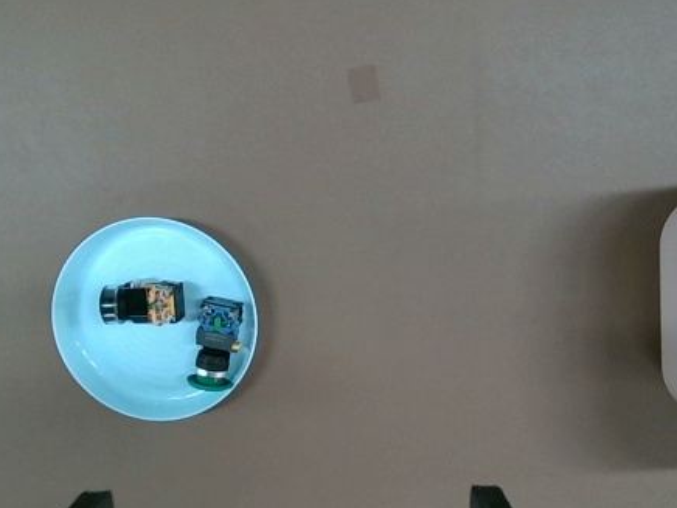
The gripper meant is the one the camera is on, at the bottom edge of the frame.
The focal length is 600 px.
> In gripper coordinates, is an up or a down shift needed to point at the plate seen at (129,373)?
down
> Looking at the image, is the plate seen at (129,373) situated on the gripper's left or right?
left
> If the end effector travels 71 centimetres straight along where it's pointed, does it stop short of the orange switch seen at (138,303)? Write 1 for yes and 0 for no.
0
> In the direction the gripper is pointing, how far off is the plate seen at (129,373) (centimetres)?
roughly 38.4 centimetres
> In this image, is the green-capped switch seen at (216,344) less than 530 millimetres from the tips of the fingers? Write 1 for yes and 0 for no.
1
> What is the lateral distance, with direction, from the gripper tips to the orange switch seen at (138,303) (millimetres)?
left 157 millimetres
